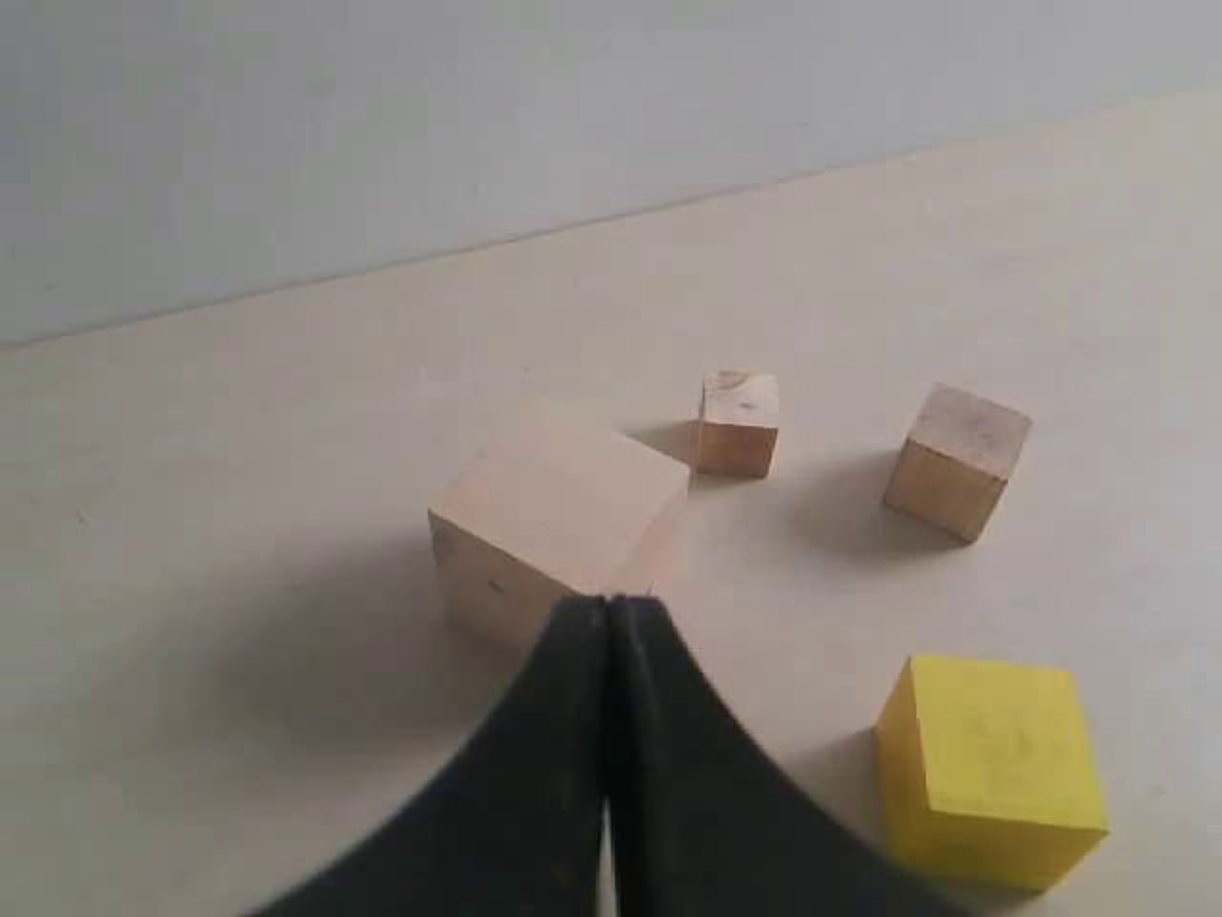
[request] Measure the width of the yellow cube at pixel (x=986, y=763) from the image. Answer in cm. Use a full sentence.
[reply] For the yellow cube at pixel (x=986, y=763), the width is 8.0 cm.
[request] If I'm looking through this camera, how far away is the tiny wooden cube at pixel (x=965, y=440) (cm)? Use a full sentence.
[reply] The photo places the tiny wooden cube at pixel (x=965, y=440) at a depth of 44.9 cm.
[request] How far into the scene is the yellow cube at pixel (x=986, y=763), counting from the camera (cm)? Use a full sentence.
[reply] The distance from the camera to the yellow cube at pixel (x=986, y=763) is 33.1 cm.
